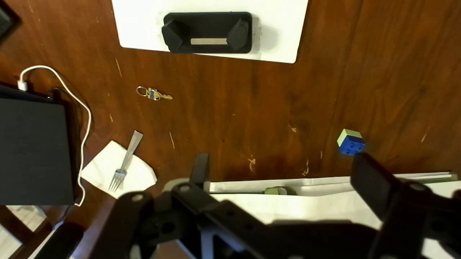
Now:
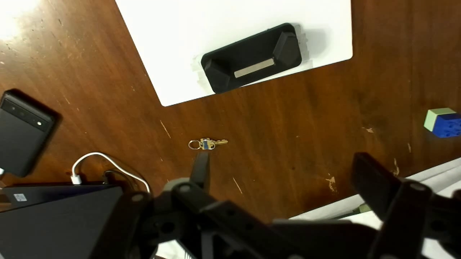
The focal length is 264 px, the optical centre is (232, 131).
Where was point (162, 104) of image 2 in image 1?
[121, 44]
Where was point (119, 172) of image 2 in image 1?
[66, 92]
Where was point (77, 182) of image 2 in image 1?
[23, 88]
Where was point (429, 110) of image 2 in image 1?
[344, 129]
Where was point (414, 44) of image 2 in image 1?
[347, 70]
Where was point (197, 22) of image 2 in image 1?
out of view
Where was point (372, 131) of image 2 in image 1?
[296, 131]
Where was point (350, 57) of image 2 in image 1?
[293, 61]
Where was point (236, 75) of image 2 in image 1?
[192, 42]
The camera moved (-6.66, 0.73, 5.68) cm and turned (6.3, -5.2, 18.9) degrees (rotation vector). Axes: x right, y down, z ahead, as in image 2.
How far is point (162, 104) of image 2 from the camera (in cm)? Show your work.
In image 1: (121, 44)
Lens distortion: small
Without the rotation = (121, 44) rotated by (-6.3, 5.2, -18.9) degrees = (134, 111)
Disparity in x = 134 - 162 = -28 px
Pixels from centre = 134 - 232 = -98 px
Depth = (focal length · move right - pixels from centre · move ahead) / disparity = (264 · (-6.66) - (-98) · 5.68) / (-28) = (-1758.24 - (-556.64)) / (-28) = -1201.6 / (-28) = 42.9 cm
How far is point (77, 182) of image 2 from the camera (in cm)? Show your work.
In image 1: (23, 88)
Lens distortion: small
Without the rotation = (23, 88) rotated by (-6.3, 5.2, -18.9) degrees = (61, 180)
Disparity in x = 61 - 77 = -16 px
Pixels from centre = 61 - 232 = -171 px
Depth = (focal length · move right - pixels from centre · move ahead) / disparity = (264 · (-6.66) - (-171) · 5.68) / (-16) = (-1758.24 - (-971.28)) / (-16) = -786.96 / (-16) = 49.2 cm
